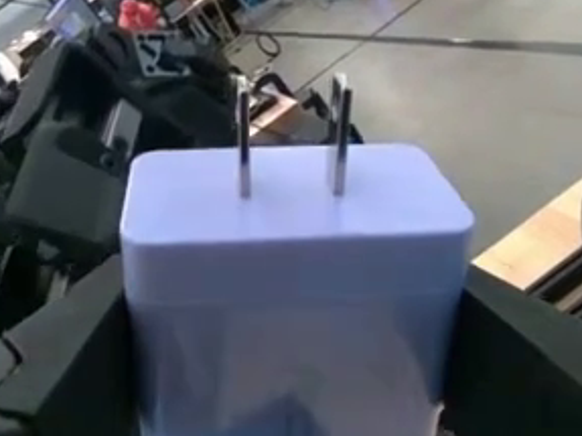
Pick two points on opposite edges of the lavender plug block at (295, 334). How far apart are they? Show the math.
Real span ≈ 4.2 cm
Edges: (136, 334), (449, 334)
Apparent span = 449 - 136 = 313 px
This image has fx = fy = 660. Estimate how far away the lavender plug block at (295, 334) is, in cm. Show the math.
Distance = focal length · real span / apparent span = 660 · 4.2 / 313 = 8.9 cm
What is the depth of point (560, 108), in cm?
266.0
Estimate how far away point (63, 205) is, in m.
0.15
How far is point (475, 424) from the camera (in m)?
0.09
